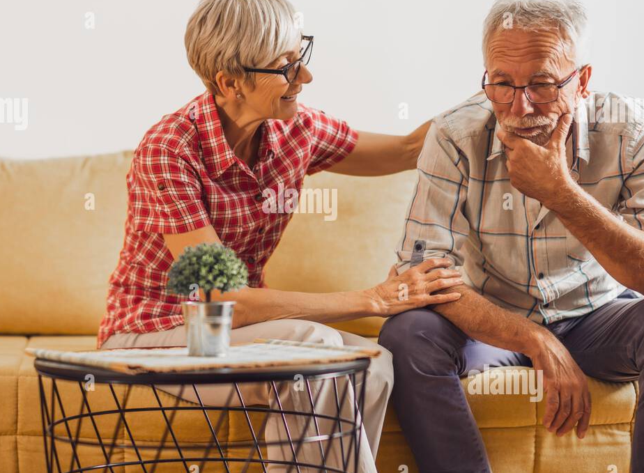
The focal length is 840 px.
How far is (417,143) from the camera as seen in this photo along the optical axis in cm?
214

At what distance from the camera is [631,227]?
168cm

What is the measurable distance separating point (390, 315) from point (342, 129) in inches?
21.7

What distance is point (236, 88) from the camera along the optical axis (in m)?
1.80

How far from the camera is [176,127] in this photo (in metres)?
1.77

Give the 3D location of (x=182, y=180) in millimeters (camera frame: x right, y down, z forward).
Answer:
(-285, -114, 1699)

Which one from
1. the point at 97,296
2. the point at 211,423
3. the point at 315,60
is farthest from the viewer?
the point at 315,60

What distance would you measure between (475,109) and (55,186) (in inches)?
44.8

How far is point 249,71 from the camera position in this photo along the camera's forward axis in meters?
1.75

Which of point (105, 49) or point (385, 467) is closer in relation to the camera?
point (385, 467)

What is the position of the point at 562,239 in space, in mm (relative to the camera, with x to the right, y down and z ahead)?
(518, 6, 1815)

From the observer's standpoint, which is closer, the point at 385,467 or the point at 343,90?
the point at 385,467

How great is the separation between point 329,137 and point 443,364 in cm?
67

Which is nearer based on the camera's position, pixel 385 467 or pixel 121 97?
pixel 385 467

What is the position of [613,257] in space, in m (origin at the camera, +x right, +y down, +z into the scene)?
(0.57, 0.04, 1.65)

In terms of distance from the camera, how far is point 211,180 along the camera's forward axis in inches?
70.2

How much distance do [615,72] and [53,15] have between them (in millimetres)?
1809

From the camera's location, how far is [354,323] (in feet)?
7.36

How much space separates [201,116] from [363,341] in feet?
1.95

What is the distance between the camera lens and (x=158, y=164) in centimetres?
171

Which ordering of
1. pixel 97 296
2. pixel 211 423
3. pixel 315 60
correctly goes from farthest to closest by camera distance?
pixel 315 60 → pixel 97 296 → pixel 211 423

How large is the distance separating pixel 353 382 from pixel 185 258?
329 mm

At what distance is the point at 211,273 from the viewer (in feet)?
4.27
